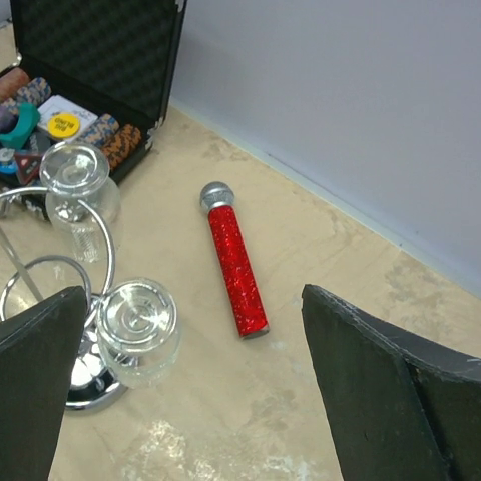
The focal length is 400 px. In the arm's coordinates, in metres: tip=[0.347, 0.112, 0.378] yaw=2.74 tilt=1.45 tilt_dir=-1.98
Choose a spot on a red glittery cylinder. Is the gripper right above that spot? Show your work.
Red glittery cylinder: pixel (247, 306)
Where the gripper would land: (173, 429)
Gap right in the picture ≈ 0.088 m
Gap up in the picture ≈ 0.140 m
Picture right, in the arm's axes = (cos(yaw), sin(yaw)) = (cos(2.74), sin(2.74)) = (-0.920, 0.391)
Picture up, in the arm's axes = (-sin(yaw), cos(yaw)) = (-0.391, -0.920)
Move = gap right × picture right + gap up × picture up = 0.088 × (-0.920, 0.391) + 0.140 × (-0.391, -0.920) = (-0.136, -0.094) m
Goal = tip + move = (0.347, 0.112) + (-0.136, -0.094) = (0.211, 0.018) m
Length of the move = √((-0.136)² + (-0.094)²) = 0.165 m
Lined up (within 0.02 m)? 0.165 ≥ 0.02, so no
